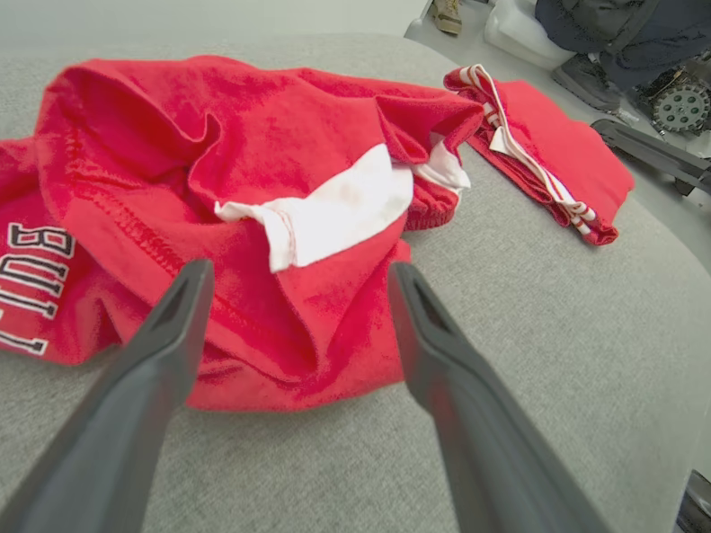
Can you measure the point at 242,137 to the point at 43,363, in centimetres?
~11.4 centimetres
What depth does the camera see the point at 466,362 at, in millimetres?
~80 millimetres
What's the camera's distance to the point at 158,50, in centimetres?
~32.1 centimetres
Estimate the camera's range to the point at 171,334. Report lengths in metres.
~0.075 metres
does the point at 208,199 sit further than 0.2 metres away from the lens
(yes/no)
No
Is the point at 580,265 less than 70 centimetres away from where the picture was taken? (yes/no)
Yes
